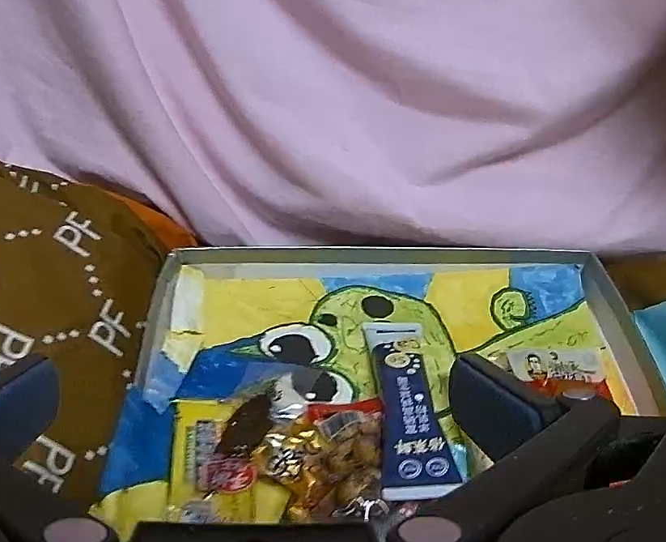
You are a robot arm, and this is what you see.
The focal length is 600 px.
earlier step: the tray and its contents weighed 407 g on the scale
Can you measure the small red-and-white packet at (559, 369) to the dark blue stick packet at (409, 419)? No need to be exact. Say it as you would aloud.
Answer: Six inches
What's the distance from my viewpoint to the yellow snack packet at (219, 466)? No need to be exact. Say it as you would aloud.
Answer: Thirteen inches
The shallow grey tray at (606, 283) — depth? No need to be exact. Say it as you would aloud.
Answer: Eighteen inches
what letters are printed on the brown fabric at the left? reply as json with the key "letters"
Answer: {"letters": "PF"}
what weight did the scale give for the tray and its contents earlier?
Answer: it read 407 g.
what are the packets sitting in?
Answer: a shallow painted tray or box lid
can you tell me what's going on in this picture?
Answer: a gripper is reaching over a shallow tray painted with a big-eyed green cartoon creature, with several wrapped packets lying in it and pink and brown fabric around it.
